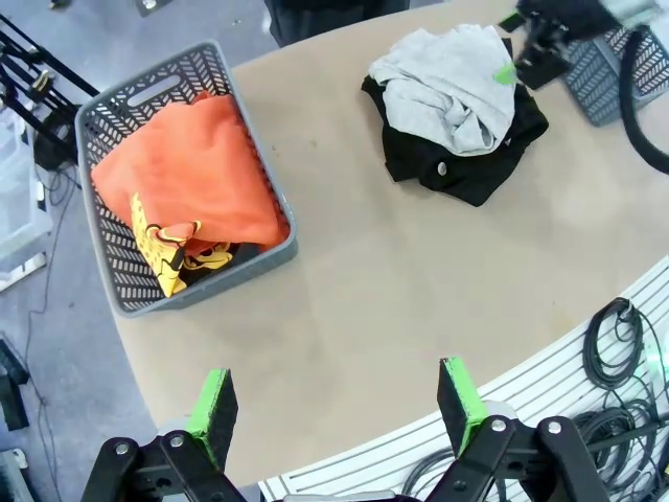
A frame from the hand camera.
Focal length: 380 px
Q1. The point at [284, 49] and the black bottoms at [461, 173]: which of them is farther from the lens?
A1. point at [284, 49]

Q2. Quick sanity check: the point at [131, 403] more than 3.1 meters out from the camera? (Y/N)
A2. N

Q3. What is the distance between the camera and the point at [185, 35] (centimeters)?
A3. 159.7

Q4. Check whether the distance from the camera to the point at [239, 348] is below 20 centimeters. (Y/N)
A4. N

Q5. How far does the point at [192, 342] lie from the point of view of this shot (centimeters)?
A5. 49.0

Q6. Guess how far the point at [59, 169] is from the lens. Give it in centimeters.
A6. 150.1

